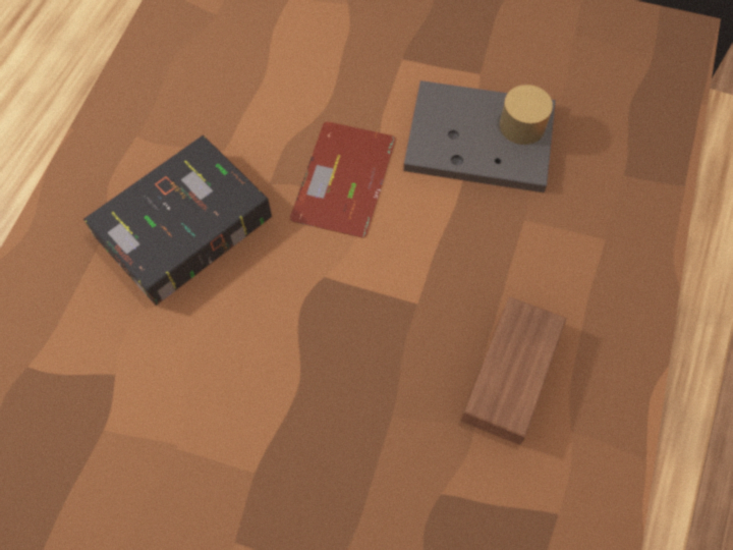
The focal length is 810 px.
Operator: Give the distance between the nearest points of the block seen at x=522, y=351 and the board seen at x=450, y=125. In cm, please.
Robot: approximately 9.2 cm
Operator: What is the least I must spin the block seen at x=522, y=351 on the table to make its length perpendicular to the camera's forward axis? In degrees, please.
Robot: approximately 67 deg
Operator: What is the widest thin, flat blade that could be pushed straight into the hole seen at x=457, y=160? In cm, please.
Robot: approximately 0.9 cm
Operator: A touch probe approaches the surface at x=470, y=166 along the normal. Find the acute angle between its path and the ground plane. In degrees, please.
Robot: approximately 90 deg
